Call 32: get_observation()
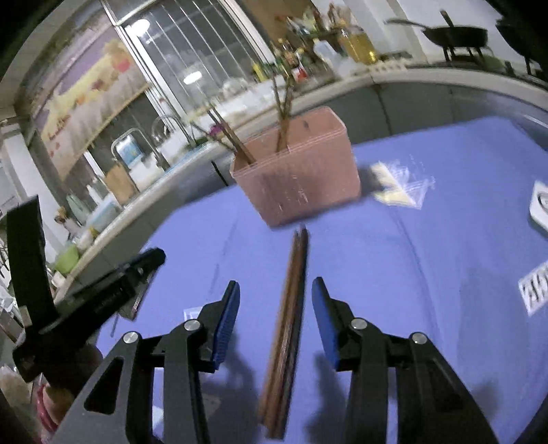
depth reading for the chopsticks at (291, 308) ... 20.6 cm
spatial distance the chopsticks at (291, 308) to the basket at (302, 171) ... 16.5 cm
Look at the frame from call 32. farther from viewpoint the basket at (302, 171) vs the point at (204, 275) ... the point at (204, 275)
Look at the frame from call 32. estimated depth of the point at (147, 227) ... 78.2 cm
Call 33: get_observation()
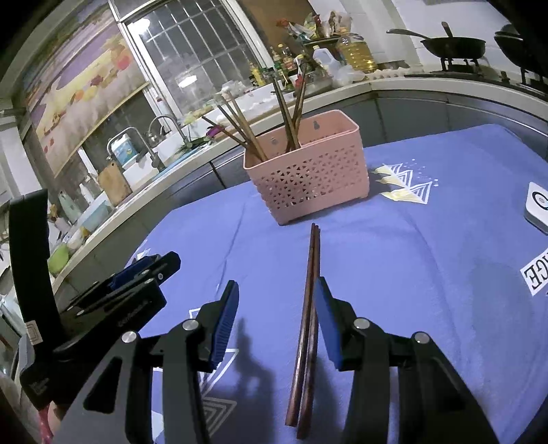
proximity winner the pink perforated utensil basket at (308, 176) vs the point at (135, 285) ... the point at (135, 285)
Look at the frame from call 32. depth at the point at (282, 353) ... 17.5 cm
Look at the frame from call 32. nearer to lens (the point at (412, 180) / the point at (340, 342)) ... the point at (340, 342)
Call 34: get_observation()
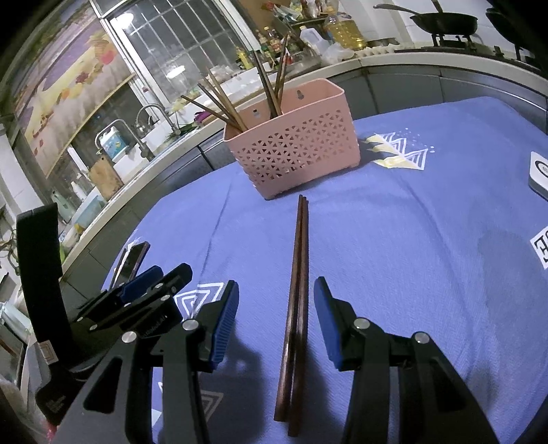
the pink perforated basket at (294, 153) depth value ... 25.0 cm
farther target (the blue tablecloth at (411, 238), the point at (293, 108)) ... the point at (293, 108)
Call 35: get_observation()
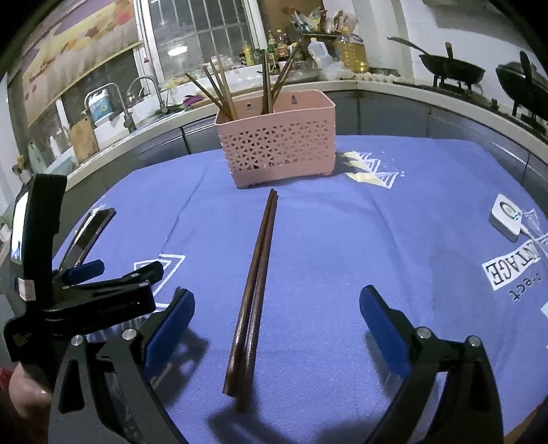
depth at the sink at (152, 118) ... 88.4 cm
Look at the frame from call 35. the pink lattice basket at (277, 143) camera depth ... 26.0 cm
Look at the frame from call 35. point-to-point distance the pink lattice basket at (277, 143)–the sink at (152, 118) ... 106.2 cm
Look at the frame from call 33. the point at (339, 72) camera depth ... 77.0 cm
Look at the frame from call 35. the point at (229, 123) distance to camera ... 23.4 cm
